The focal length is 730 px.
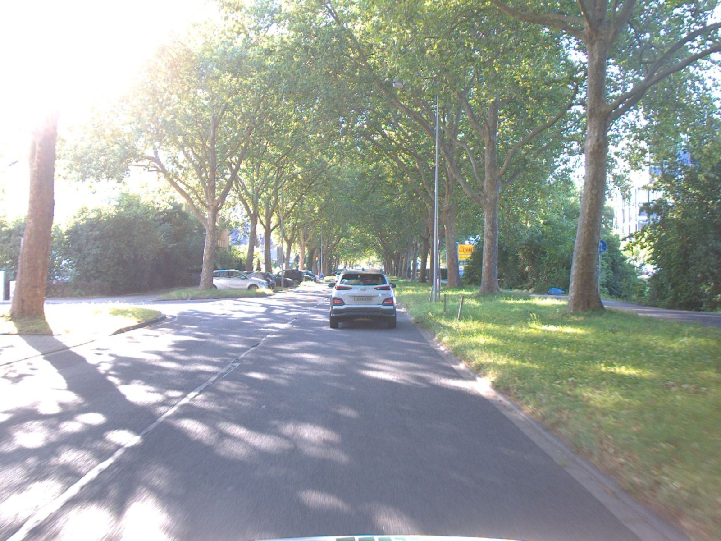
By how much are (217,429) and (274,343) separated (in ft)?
26.3

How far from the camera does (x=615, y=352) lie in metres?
11.4

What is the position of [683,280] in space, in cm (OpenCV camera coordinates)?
(1165, 33, 2633)

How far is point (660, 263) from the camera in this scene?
87.2 feet

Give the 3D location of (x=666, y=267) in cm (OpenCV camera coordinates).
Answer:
(1127, -13, 2692)

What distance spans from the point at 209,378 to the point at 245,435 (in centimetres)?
358

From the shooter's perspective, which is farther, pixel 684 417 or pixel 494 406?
pixel 494 406

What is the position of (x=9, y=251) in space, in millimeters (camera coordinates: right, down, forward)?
(-19484, -994, 40191)

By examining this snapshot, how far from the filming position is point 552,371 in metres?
9.52

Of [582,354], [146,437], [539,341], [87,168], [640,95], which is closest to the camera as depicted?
[146,437]

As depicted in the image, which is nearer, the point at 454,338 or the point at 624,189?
the point at 454,338

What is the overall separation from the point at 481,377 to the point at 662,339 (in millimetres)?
4548

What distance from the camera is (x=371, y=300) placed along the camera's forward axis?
18.9 meters

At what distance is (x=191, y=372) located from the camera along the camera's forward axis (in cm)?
1081

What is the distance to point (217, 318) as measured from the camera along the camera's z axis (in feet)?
74.8

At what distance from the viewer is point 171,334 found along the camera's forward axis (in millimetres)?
17292

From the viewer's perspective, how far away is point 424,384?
383 inches

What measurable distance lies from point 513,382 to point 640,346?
3.97m

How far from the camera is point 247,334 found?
17240mm

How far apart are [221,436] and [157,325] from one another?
13.6 m

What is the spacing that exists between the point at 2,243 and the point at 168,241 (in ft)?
48.0

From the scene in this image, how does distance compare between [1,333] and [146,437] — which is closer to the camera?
[146,437]

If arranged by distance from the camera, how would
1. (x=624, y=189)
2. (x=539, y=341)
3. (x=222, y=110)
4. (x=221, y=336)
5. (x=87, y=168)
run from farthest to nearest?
(x=222, y=110) → (x=624, y=189) → (x=87, y=168) → (x=221, y=336) → (x=539, y=341)
